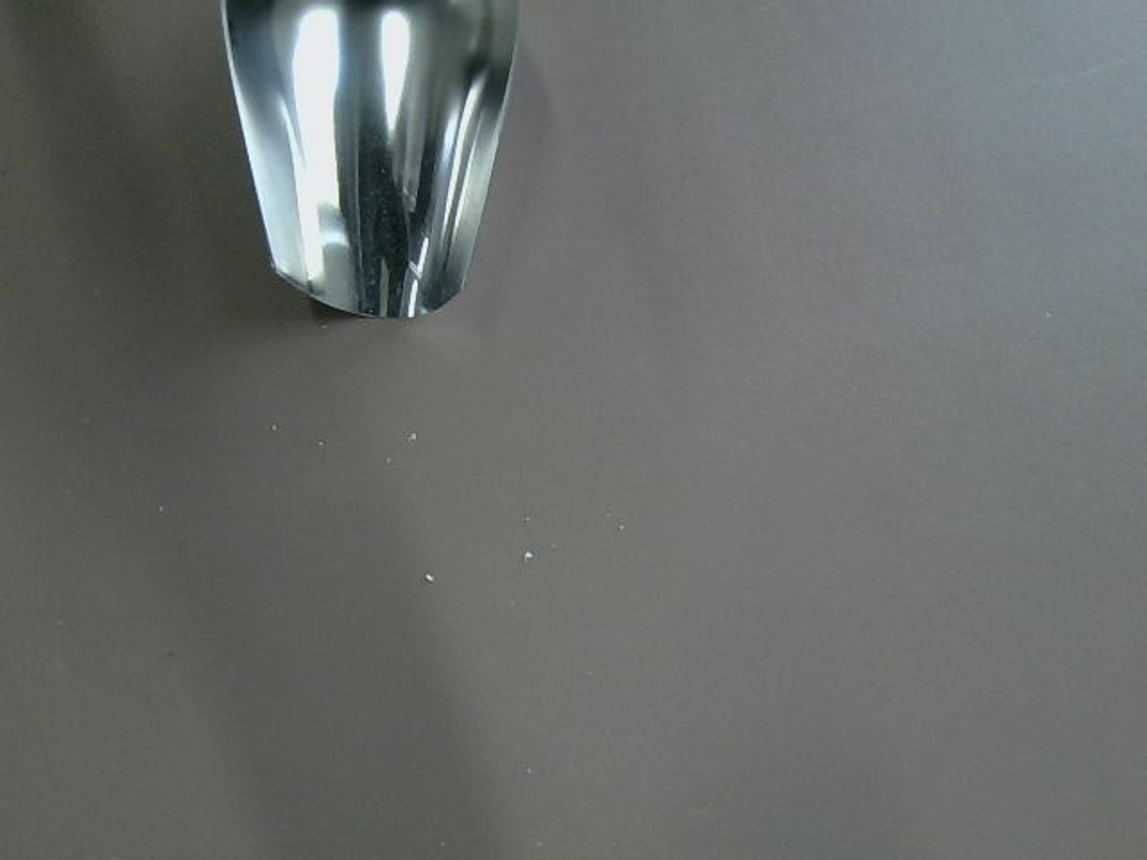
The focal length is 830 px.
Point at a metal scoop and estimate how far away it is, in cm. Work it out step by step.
Pixel: (366, 146)
Edges: (250, 159), (493, 159)
Span in the image = 493 - 250 = 243 px
Actual span ≈ 8.4 cm
Distance from the camera = focal length · actual span / span in the image = 830 · 8.4 / 243 = 28.7 cm
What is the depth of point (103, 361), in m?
0.319
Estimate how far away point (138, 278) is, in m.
0.317
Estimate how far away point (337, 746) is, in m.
0.331
